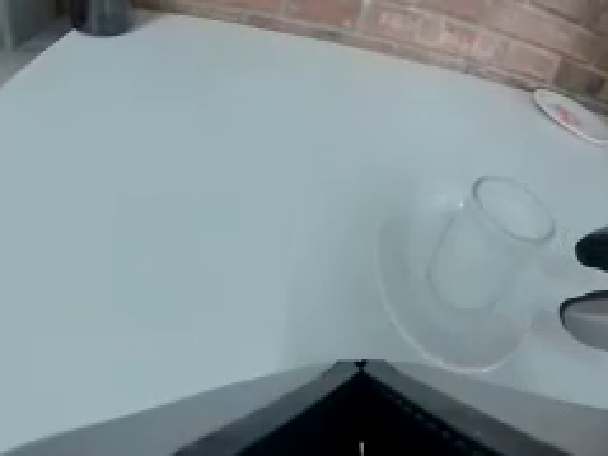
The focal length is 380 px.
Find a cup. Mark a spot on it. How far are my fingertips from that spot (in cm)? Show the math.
Where the fingertips would meet: at (385, 357), depth ≈ 11.0 cm
Cup: at (476, 248), depth ≈ 21.1 cm
Ahead = object depth − fingertip depth = 21.1 − 11.0 = 10.1 cm
Right of the fingertips ≈ 5.9 cm
Down from the fingertips ≈ -1.5 cm
Straight-line distance = √(ahead² + right² + down²) = √(10.1² + 5.9² + (-1.5)²) = 11.8 cm
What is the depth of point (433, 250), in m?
0.284
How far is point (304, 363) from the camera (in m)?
0.195
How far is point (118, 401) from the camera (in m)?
0.151
